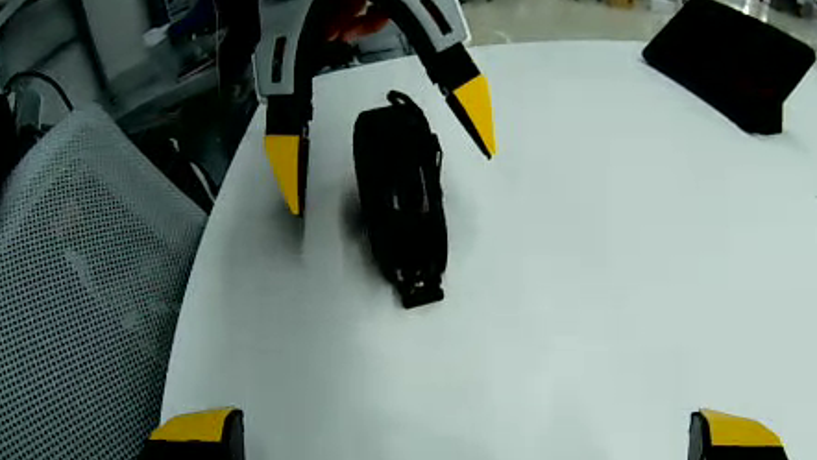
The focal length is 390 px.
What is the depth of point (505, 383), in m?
0.186
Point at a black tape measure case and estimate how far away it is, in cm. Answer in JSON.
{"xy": [398, 150], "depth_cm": 22.3}
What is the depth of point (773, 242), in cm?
23.5
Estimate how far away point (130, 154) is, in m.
0.243
